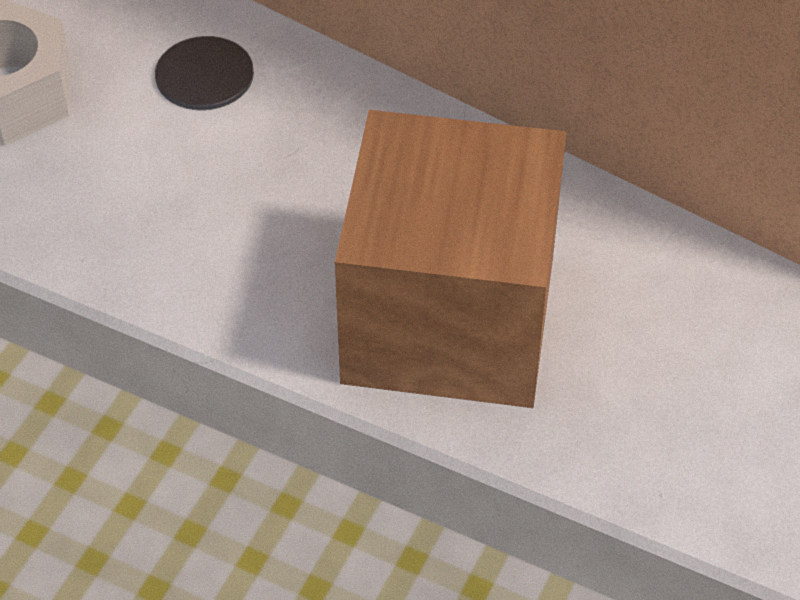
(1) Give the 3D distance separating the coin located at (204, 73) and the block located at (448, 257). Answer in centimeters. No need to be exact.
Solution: It's about 12 cm.
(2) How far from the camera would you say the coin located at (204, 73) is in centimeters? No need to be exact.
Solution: The camera is 48 cm from the coin located at (204, 73).
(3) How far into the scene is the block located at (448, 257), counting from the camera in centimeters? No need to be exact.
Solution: Approximately 39 cm.
